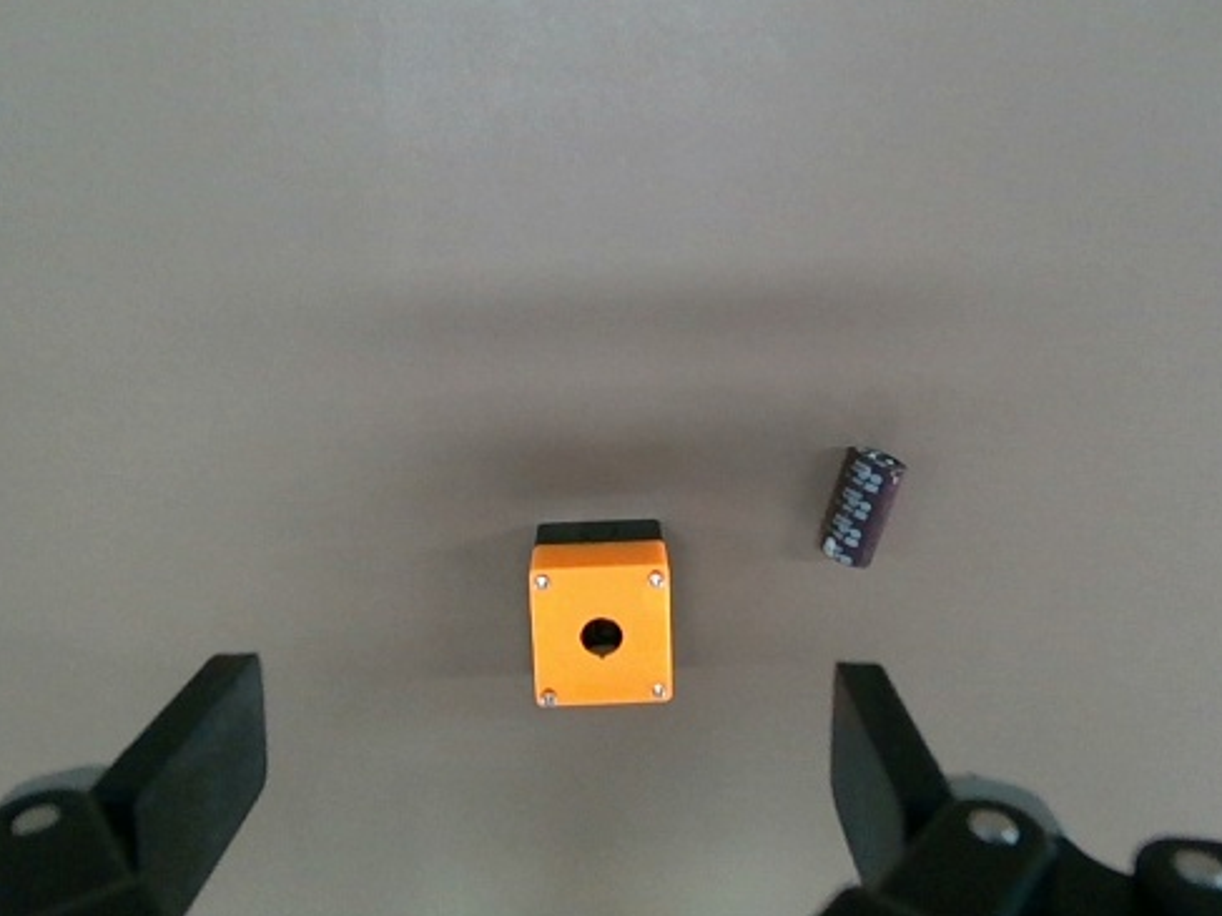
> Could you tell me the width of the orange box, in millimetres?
71
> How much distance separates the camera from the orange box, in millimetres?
499
